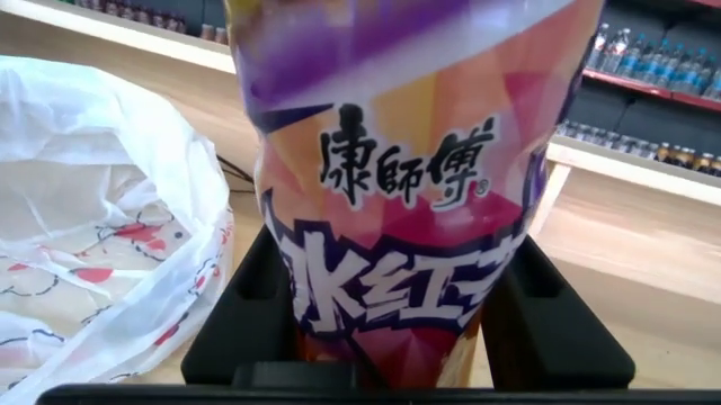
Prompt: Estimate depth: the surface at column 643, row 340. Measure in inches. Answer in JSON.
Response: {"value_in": 16.3}

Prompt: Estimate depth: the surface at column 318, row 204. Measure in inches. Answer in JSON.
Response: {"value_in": 2.4}

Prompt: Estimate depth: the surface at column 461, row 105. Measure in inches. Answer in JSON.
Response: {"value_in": 2.0}

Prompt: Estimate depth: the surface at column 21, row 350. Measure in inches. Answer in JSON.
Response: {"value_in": 9.3}

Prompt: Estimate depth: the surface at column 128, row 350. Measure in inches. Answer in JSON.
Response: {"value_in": 9.5}

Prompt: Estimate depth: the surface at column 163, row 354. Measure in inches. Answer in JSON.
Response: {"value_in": 10.0}

